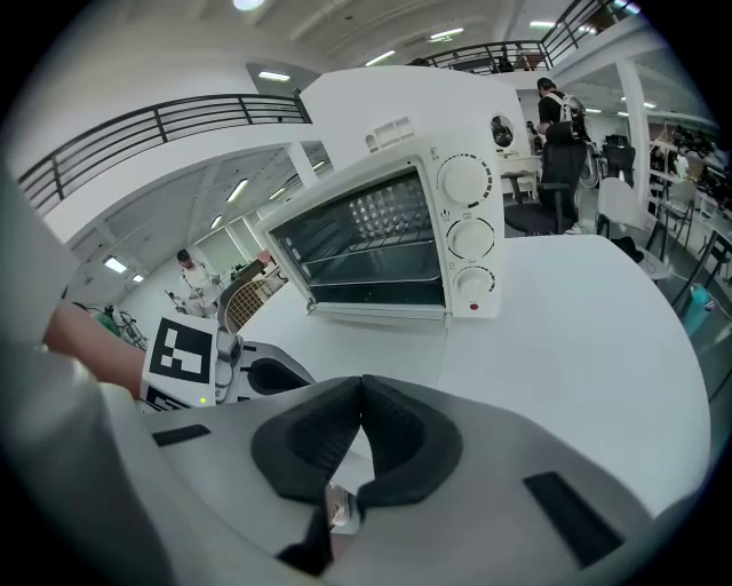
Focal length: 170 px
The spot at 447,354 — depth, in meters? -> 0.251 meters
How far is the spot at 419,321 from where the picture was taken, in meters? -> 0.326 meters
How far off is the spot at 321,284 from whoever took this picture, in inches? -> 15.9 inches
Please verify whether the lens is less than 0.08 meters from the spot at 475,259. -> No
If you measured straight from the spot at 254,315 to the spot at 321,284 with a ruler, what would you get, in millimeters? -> 475 millimeters
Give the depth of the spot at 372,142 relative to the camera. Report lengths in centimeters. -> 293.2 centimeters
